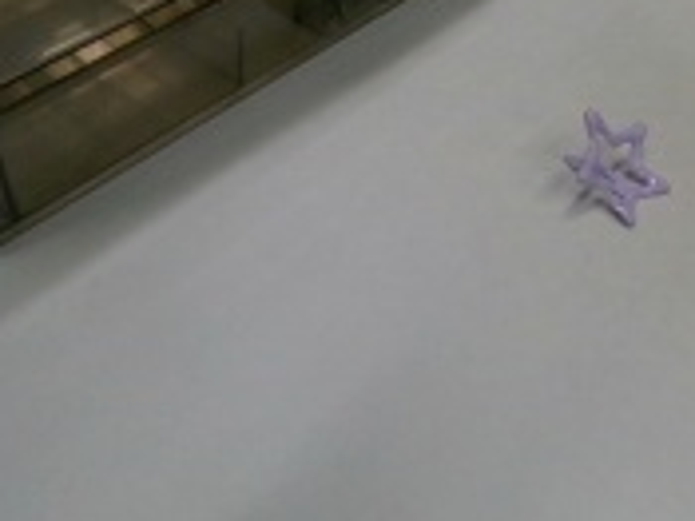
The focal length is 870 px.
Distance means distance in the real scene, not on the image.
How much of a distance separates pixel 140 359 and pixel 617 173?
0.131m

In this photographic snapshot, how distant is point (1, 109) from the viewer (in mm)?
171

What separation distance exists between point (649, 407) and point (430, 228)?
6.3cm

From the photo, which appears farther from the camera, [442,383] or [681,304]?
[681,304]

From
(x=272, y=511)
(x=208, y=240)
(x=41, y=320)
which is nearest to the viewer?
(x=272, y=511)

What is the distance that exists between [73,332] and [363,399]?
0.063m

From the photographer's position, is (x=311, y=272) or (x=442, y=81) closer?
(x=311, y=272)

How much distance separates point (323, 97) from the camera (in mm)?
239

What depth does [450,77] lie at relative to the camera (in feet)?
0.823

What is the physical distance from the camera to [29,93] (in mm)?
175

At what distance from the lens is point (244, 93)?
23.3 centimetres

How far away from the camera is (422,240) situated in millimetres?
209

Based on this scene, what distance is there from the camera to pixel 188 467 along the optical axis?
0.163 meters

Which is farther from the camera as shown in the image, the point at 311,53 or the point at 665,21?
the point at 665,21

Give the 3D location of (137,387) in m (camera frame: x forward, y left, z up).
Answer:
(0.173, 0.044, -0.026)

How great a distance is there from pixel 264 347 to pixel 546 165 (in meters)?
0.094

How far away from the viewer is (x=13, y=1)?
0.161 meters

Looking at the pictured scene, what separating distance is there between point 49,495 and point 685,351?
0.137 m

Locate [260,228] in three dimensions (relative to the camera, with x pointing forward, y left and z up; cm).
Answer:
(20.5, 2.1, 0.7)

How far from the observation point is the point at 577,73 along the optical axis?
259 millimetres

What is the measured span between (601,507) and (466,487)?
2.5 cm

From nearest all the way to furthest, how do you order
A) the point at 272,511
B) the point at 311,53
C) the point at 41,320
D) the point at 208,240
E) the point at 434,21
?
the point at 272,511, the point at 41,320, the point at 208,240, the point at 311,53, the point at 434,21

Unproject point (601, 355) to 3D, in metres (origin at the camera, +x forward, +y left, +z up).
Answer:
(0.192, -0.054, -0.021)
